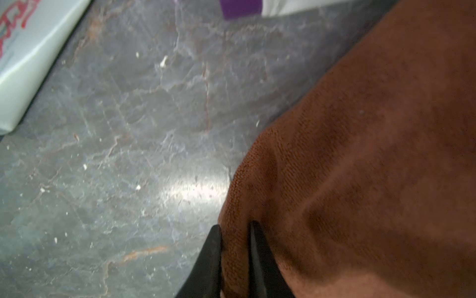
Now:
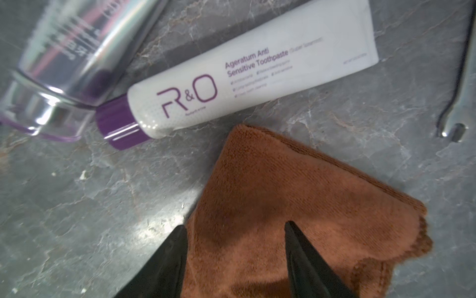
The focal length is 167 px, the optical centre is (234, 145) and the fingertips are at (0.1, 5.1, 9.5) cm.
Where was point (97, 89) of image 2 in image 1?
out of view
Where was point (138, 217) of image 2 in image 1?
[207, 124]
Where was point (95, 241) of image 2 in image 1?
[159, 139]
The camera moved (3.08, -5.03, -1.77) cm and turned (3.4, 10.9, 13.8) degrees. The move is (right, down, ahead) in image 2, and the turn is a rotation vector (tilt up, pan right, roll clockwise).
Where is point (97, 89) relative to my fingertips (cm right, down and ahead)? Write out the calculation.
In image 1: out of view, so can't triangulate
Depth: about 9.4 cm
Right of the camera = (x - centre x) * depth / focal length = (97 - 234) * 9.4 / 167 = -7.7 cm
Down from the camera = (y - centre y) * depth / focal length = (89 - 145) * 9.4 / 167 = -3.2 cm
From the fingertips = (right, down, depth) - fingertips = (-7.7, -3.2, 9.4) - (0.1, 5.1, 9.5) = (-7.8, -8.3, -0.1) cm
Between the fingers? no
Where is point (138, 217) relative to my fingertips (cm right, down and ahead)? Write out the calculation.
In image 1: (207, 124)
Lens distortion: small, but non-square pixels can throw off triangulation
Depth: about 12.7 cm
Right of the camera: about -7.3 cm
Down from the camera: about 5.1 cm
From the fingertips = (right, down, depth) - fingertips = (-7.3, 5.1, 12.7) - (0.1, 5.1, 9.5) = (-7.4, 0.0, 3.2) cm
Between the fingers? no
